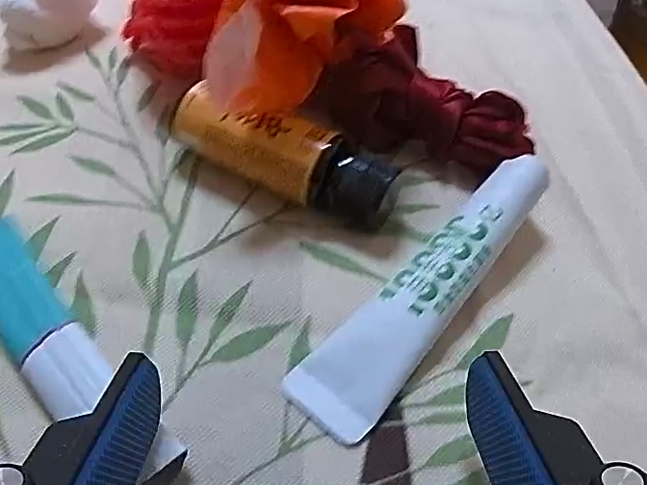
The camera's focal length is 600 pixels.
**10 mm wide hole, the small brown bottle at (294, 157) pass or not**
no

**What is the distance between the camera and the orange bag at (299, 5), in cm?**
The depth is 15.5 cm.

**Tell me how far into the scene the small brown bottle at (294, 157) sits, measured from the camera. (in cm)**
Maybe 16.4 cm.

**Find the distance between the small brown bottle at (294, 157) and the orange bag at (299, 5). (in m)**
They're about 0.042 m apart.

